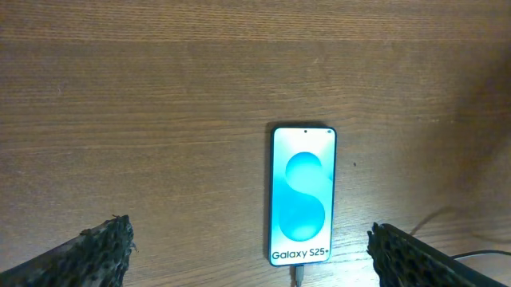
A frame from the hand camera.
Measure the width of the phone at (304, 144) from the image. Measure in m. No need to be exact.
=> 0.08 m
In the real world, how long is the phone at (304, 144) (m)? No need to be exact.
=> 0.16 m
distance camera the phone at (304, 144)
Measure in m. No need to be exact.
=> 0.29 m
